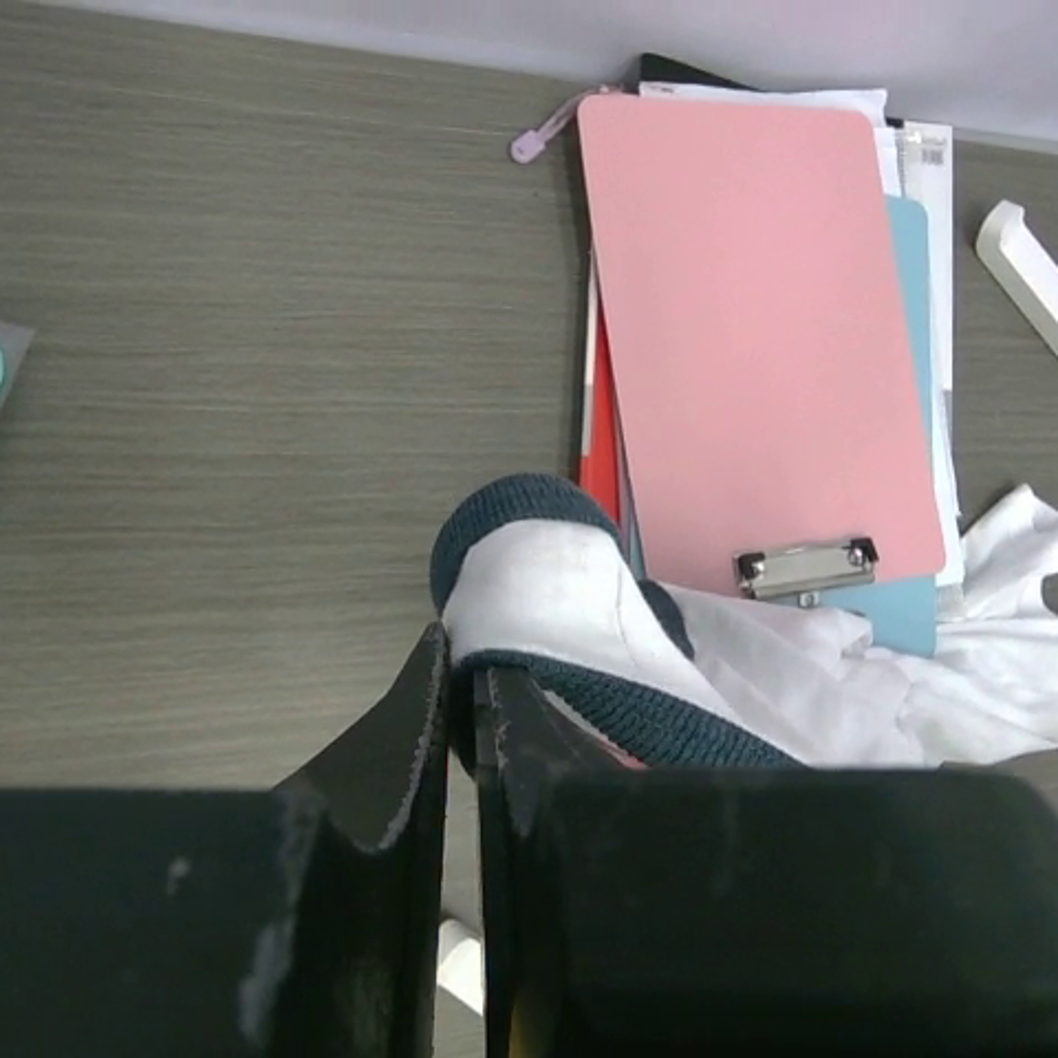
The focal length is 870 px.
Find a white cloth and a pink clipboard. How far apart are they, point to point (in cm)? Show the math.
White cloth: pixel (1021, 677), depth: about 55.4 cm
Pink clipboard: pixel (741, 232), depth: about 53.4 cm
Offset across the image: about 33.7 cm
Depth offset = 55.4 - 53.4 = 2.0 cm
Distance = sqrt(offset across the image^2 + depth offset^2) = sqrt(33.7^2 + 2.0^2) = 33.8 cm
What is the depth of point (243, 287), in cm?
46.7
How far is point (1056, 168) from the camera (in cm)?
64.8
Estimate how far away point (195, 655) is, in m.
0.446
